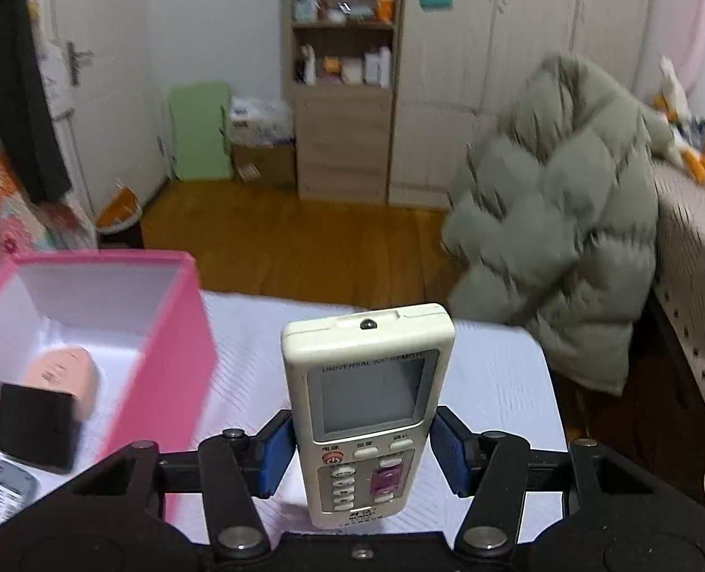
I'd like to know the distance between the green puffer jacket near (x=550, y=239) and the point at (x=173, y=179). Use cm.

226.3 cm

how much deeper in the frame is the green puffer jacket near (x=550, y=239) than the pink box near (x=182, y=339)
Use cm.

45.5 cm

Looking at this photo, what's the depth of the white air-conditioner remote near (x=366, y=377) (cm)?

10.7 cm

